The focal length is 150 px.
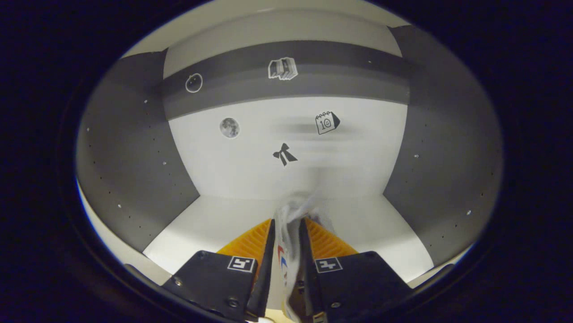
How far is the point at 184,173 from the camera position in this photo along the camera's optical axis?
0.970 feet

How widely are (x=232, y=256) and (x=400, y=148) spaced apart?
1.175 ft

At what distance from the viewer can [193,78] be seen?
0.618ft

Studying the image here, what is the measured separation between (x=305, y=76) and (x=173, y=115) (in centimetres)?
29.4

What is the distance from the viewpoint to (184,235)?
0.211 meters

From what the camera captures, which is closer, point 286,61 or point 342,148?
point 286,61

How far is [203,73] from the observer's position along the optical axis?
0.610ft

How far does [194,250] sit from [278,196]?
0.795ft

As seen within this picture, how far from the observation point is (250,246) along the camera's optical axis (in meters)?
0.092

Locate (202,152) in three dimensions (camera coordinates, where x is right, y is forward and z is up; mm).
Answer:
(-192, 284, 32)

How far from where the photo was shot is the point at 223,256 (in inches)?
2.55

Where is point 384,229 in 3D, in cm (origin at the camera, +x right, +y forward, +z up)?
(19.1, 20.7, -14.2)

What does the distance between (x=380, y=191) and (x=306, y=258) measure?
1.120 ft

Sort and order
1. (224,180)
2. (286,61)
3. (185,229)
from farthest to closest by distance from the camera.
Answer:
(224,180) → (185,229) → (286,61)

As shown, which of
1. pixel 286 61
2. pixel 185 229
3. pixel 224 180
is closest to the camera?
pixel 286 61

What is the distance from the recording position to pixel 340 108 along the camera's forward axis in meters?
0.222

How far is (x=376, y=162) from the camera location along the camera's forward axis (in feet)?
0.902

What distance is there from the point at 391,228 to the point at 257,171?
0.317 metres

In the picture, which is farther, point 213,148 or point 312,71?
point 213,148

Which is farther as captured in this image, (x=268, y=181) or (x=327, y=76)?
(x=268, y=181)

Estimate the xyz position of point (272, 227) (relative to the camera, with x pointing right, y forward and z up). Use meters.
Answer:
(-0.014, 0.131, -0.071)

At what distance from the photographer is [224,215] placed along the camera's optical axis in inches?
11.55

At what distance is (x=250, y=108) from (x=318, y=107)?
0.389 feet
